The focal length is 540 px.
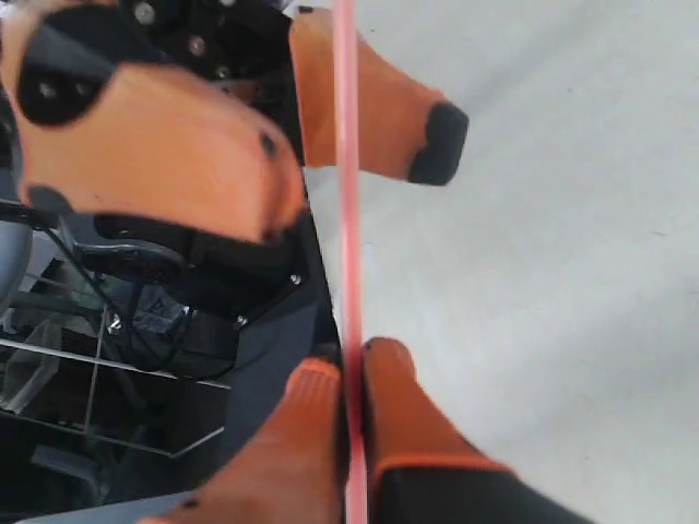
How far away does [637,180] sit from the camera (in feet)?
1.084

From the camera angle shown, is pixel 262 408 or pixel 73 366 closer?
pixel 262 408

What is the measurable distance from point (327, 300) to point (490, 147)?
0.184 metres

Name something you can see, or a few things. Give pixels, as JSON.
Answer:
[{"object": "stick", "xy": [345, 164]}]

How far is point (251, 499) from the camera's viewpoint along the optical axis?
0.063 meters

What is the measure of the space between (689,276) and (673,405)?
6.9cm

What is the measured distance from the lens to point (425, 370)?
37.3 cm

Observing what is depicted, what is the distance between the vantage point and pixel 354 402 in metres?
0.105

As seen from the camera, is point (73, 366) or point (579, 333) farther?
point (73, 366)

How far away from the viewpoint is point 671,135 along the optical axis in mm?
328

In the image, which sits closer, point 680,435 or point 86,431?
point 680,435

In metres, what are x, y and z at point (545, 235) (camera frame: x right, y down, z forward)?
(0.130, -0.003, 0.356)

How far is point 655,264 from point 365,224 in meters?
0.235

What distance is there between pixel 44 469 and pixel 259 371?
1367 millimetres

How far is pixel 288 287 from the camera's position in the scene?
1.585 ft

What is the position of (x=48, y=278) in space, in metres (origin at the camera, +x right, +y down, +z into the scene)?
(-1.475, 0.191, 2.676)

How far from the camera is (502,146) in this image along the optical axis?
41.1 centimetres

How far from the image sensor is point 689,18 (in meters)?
0.354
